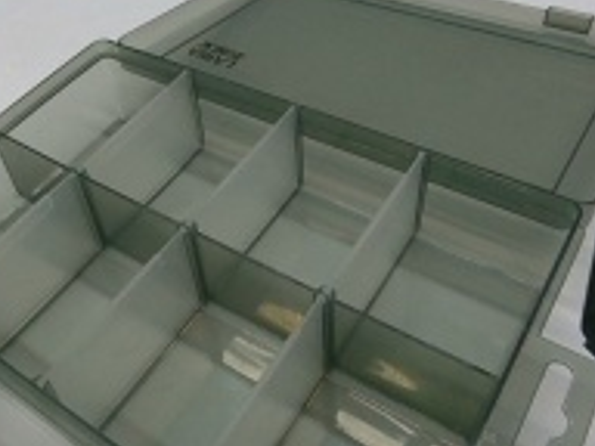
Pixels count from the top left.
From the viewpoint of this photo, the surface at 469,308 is 23 centimeters away.
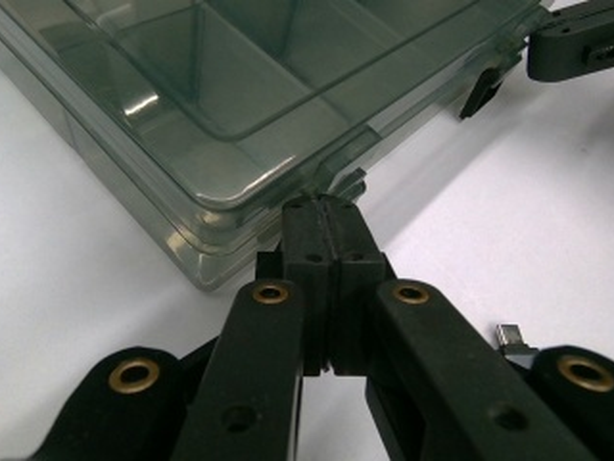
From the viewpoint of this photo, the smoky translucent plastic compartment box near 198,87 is 14 centimeters away.
